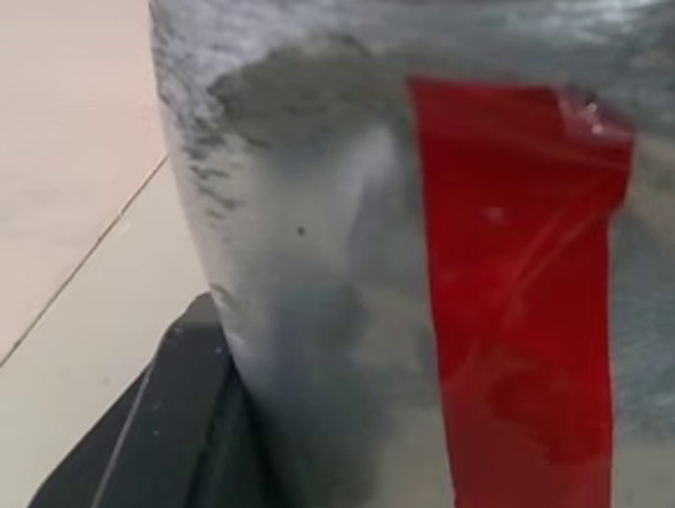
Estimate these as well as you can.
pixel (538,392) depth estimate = 60 millimetres
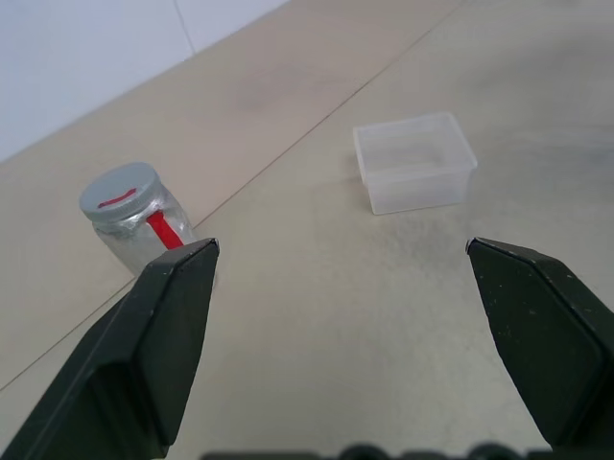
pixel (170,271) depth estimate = 74 millimetres
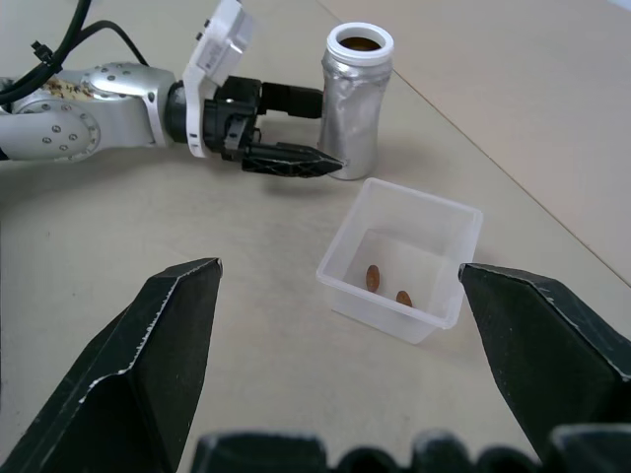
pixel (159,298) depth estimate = 70 millimetres
